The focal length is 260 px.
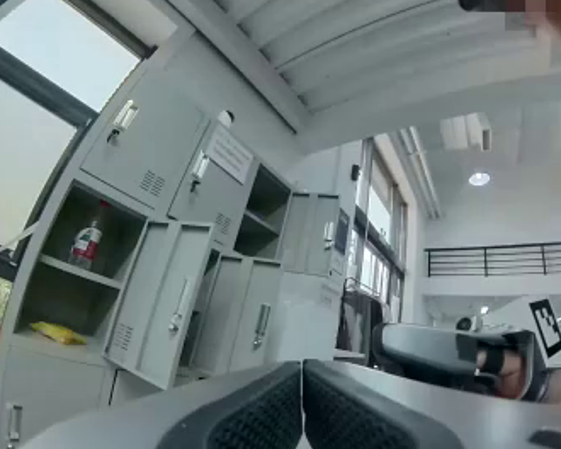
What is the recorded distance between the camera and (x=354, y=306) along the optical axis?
97.57 inches

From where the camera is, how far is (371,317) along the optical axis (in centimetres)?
240.4

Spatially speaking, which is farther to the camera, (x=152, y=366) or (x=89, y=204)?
(x=89, y=204)

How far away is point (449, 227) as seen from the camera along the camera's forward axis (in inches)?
232.71

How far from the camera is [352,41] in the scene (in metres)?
1.497

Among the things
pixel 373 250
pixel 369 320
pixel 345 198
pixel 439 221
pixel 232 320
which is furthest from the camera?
pixel 439 221

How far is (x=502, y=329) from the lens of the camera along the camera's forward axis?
15.7 cm

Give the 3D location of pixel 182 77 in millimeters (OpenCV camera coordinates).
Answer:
(-587, -877, 1395)

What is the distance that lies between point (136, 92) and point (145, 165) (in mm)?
246

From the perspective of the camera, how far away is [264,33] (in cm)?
157.7

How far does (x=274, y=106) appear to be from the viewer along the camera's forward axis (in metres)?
1.933

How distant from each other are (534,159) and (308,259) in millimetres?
6203

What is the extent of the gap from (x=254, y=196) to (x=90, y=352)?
1.023 meters

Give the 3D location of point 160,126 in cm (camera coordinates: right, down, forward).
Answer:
(-39.6, -32.4, 79.4)

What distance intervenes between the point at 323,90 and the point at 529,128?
469.0cm

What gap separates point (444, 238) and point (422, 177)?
1873 millimetres

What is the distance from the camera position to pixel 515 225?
4704 mm

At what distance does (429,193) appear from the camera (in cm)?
571.4

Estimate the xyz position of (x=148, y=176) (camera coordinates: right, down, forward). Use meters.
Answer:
(-0.409, -0.153, 0.757)

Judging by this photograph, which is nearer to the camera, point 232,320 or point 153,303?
point 153,303

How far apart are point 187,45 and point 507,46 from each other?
6.691ft

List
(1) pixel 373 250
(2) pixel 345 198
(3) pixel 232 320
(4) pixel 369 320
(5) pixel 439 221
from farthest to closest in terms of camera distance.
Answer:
1. (5) pixel 439 221
2. (1) pixel 373 250
3. (2) pixel 345 198
4. (4) pixel 369 320
5. (3) pixel 232 320

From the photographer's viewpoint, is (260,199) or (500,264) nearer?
(260,199)
